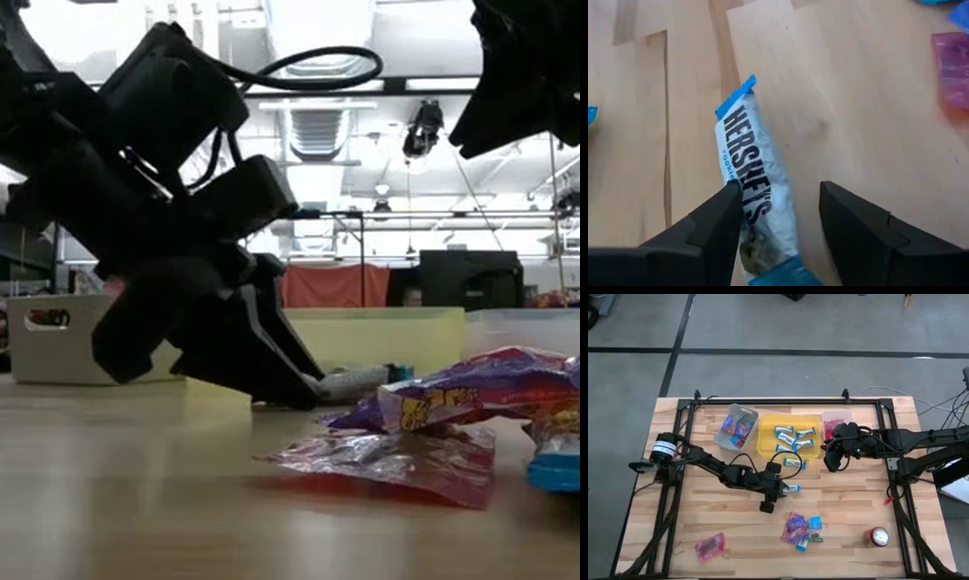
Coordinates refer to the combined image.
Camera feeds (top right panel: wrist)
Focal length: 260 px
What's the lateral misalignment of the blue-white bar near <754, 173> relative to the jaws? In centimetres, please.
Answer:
left 1.1
